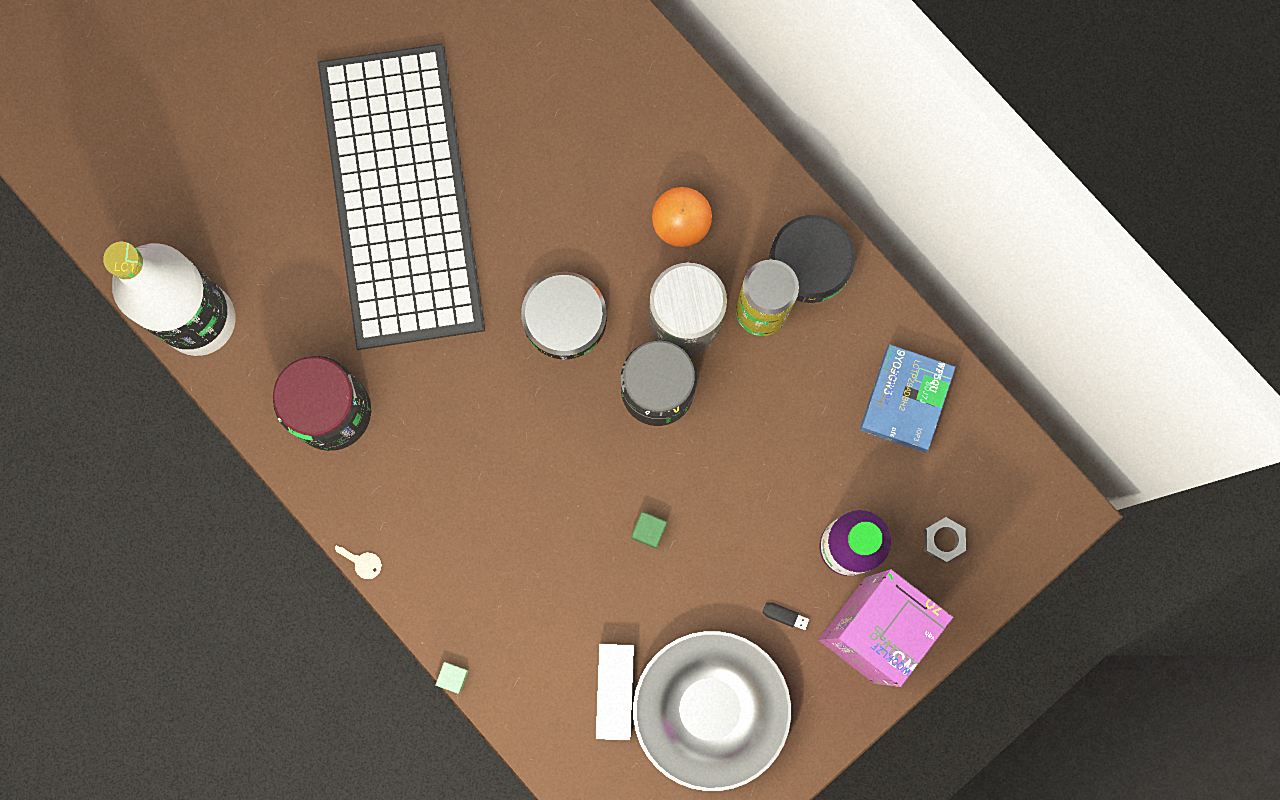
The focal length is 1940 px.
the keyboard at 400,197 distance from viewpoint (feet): 6.5
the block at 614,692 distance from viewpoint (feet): 6.2
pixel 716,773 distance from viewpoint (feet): 6.2
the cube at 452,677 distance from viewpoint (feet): 6.2
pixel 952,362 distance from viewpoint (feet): 6.4
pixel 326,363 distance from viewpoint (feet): 6.0
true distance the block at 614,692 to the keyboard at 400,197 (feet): 1.8
